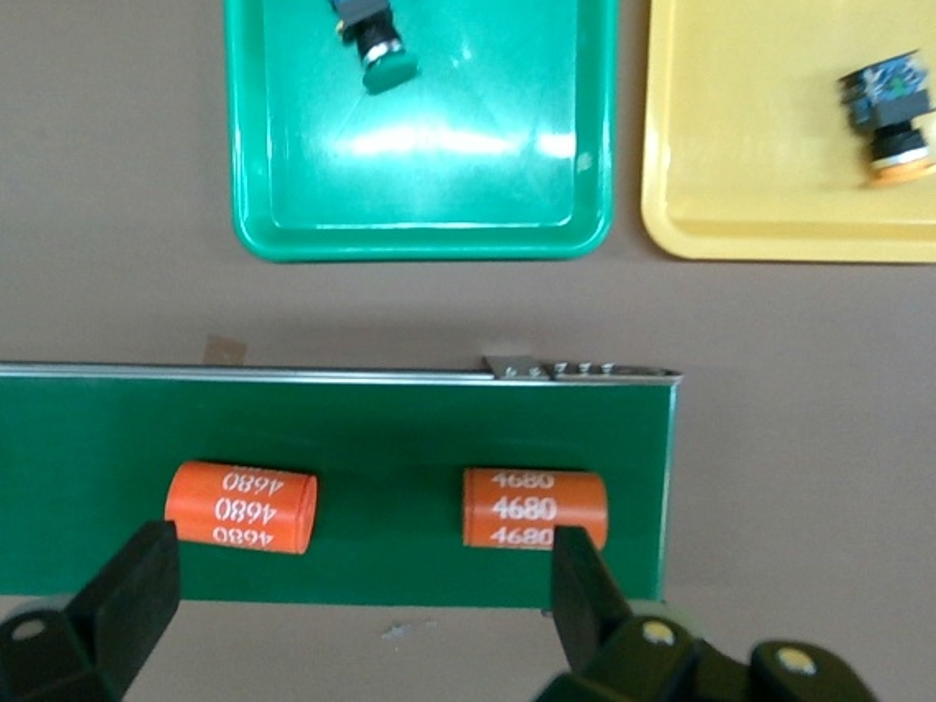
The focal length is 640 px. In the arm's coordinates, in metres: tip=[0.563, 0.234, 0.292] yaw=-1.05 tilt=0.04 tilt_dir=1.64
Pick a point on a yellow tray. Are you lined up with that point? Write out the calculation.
Yellow tray: pixel (776, 2)
Going straight down, the gripper lands at: (410, 352)
Offset right in the picture ≈ 0.247 m
Offset up in the picture ≈ 0.234 m
Picture right, in the arm's axes = (cos(yaw), sin(yaw)) = (cos(-1.05), sin(-1.05)) = (0.498, -0.867)
Picture up, in the arm's axes = (-sin(yaw), cos(yaw)) = (0.867, 0.498)
Move = offset right × picture right + offset up × picture up = 0.247 × (0.498, -0.867) + 0.234 × (0.867, 0.498) = (0.326, -0.098) m
New position = tip + move = (0.563, 0.234) + (0.326, -0.098) = (0.889, 0.136) m
Length of the move = √(0.326² + (-0.098)²) = 0.340 m
Lined up (within 0.02 m)? 0.340 ≥ 0.02, so no
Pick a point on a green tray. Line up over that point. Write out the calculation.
Green tray: pixel (483, 159)
Going straight down, the gripper lands at: (410, 352)
Offset right in the picture ≈ 0.053 m
Offset up in the picture ≈ 0.134 m
Picture right, in the arm's axes = (cos(yaw), sin(yaw)) = (cos(-1.05), sin(-1.05)) = (0.498, -0.867)
Picture up, in the arm's axes = (-sin(yaw), cos(yaw)) = (0.867, 0.498)
Move = offset right × picture right + offset up × picture up = 0.053 × (0.498, -0.867) + 0.134 × (0.867, 0.498) = (0.143, 0.021) m
New position = tip + move = (0.563, 0.234) + (0.143, 0.021) = (0.706, 0.255) m
Length of the move = √(0.143² + 0.021²) = 0.145 m
Lined up to begin with (within 0.02 m)? 0.145 ≥ 0.02, so no
